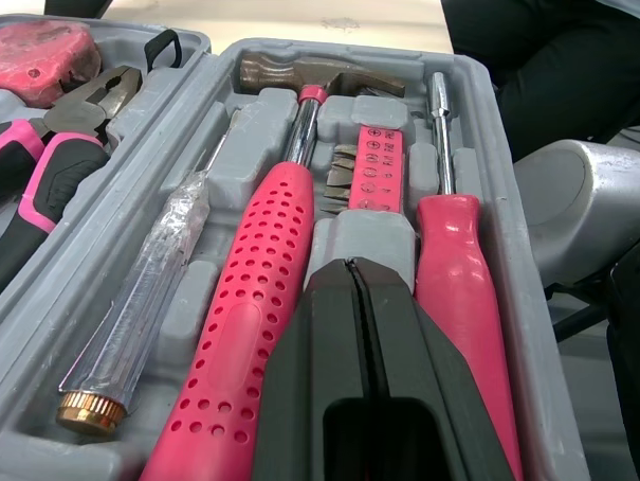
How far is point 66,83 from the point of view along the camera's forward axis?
0.165 m

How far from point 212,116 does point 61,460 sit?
0.110 meters

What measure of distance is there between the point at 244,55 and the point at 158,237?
101 mm

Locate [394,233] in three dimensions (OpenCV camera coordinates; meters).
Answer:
(0.019, -0.002, 0.109)

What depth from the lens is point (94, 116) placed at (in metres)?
0.144

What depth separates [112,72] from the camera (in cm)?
16.1

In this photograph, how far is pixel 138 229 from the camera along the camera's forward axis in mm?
110

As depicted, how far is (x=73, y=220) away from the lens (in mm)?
103

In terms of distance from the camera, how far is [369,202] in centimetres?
12.3

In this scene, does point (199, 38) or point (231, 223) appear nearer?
point (231, 223)

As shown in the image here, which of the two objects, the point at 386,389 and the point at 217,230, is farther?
the point at 217,230

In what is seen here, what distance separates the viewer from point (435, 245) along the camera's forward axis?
113 mm

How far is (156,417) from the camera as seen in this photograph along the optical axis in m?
0.088

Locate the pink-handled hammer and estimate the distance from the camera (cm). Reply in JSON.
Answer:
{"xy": [264, 300], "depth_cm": 9.7}

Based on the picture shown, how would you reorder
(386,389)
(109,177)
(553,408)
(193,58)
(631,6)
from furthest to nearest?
(631,6), (193,58), (109,177), (553,408), (386,389)

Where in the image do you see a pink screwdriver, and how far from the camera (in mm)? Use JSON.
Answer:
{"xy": [461, 269], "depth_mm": 104}

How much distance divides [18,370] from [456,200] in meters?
0.114

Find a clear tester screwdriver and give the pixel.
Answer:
(148, 300)

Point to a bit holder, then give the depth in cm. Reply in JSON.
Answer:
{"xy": [380, 170], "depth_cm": 13.3}

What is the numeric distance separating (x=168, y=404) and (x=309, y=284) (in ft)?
0.135

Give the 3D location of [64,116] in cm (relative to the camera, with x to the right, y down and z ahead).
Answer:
(-8.9, -4.3, 14.2)
